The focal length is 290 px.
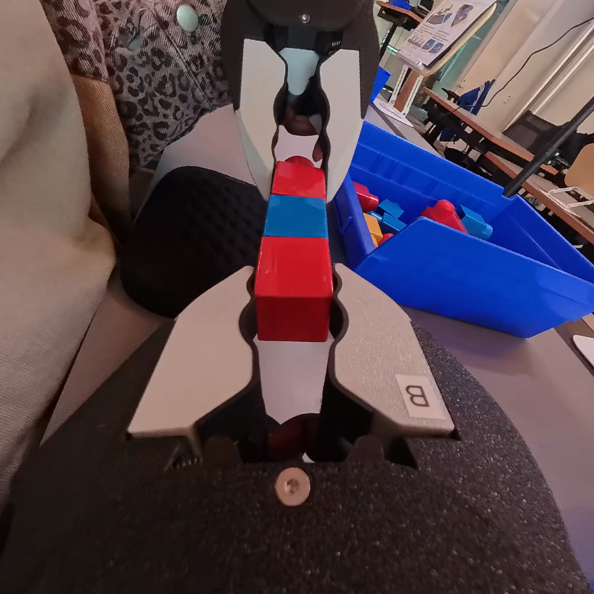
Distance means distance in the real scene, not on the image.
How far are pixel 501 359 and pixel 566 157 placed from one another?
12.822 feet

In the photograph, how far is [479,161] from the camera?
7.392 feet

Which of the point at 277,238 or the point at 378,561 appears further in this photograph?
the point at 277,238

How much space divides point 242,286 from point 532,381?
1.193 feet

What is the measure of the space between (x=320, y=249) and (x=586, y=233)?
1921 millimetres

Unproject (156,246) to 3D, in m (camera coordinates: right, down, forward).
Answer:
(-0.101, -0.037, 0.207)

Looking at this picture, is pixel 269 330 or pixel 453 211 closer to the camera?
pixel 269 330

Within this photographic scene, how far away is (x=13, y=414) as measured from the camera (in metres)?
0.127

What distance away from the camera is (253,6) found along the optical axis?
16.3 cm

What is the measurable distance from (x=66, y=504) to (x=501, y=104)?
684.9 cm

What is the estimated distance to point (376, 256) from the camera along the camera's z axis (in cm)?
24.7

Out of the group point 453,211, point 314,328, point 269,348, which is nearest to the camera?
point 314,328

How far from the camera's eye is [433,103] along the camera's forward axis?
8.842 feet

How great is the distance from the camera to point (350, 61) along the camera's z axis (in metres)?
0.176

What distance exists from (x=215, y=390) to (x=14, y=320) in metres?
0.125

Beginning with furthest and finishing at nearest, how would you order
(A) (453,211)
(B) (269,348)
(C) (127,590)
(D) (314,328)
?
(A) (453,211), (B) (269,348), (D) (314,328), (C) (127,590)

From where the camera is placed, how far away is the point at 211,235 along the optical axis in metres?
0.236

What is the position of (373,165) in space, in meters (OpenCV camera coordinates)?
(0.104, -0.180, 0.383)

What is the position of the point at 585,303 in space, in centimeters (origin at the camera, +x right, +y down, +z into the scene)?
(30.4, 0.5, 30.3)

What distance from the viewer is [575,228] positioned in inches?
56.67

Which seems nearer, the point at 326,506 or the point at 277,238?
the point at 326,506

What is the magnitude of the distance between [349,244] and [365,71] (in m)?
0.142

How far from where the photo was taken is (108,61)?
20.7 cm
